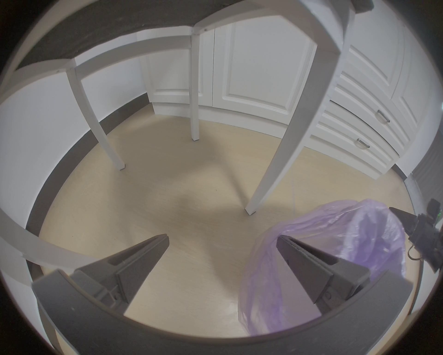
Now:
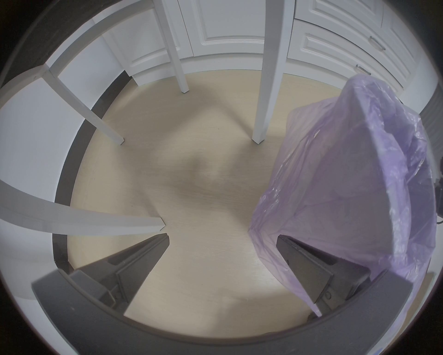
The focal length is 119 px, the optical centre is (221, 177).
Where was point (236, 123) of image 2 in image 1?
[234, 189]
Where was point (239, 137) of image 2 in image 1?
[233, 203]
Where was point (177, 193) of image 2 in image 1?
hidden
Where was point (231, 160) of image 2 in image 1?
[220, 226]
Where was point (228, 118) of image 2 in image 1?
[228, 182]
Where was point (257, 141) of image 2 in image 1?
[249, 212]
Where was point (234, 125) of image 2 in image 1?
[232, 190]
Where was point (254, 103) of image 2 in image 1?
[255, 171]
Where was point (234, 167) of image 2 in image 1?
[223, 234]
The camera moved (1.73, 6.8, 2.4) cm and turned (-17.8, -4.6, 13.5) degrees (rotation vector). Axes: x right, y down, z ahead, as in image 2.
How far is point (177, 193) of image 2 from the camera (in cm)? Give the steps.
In image 1: hidden, so can't triangulate
Estimated depth ≈ 28.7 cm
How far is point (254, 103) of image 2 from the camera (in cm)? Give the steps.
In image 1: (255, 171)
Lens distortion: too large to triangulate
Estimated depth ≈ 35.4 cm
